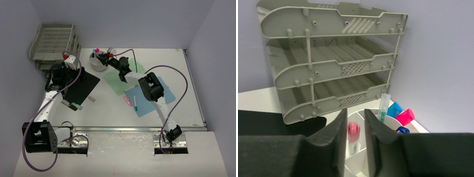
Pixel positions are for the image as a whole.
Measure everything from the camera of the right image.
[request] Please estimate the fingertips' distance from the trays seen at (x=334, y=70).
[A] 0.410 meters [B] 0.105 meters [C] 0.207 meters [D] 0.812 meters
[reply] C
